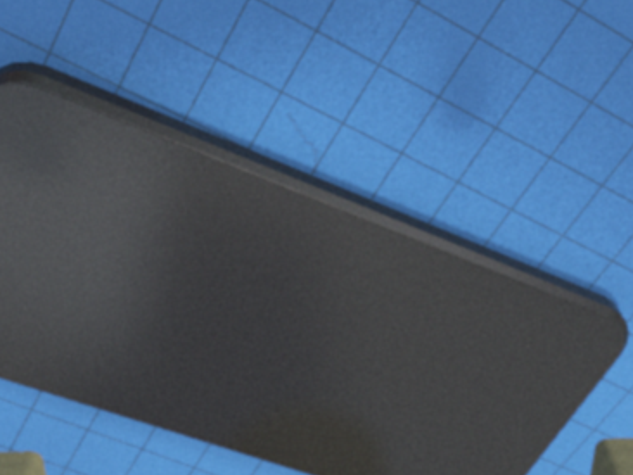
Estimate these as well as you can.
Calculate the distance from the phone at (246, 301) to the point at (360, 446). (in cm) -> That's roughly 5.0 centimeters.
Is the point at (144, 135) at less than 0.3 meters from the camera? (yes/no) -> yes
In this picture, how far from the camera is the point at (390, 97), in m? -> It's 0.189 meters away.
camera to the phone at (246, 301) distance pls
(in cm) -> 20.2 centimeters, roughly.
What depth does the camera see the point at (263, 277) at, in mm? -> The point at (263, 277) sits about 199 millimeters away.
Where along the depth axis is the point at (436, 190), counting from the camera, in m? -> That's 0.200 meters.
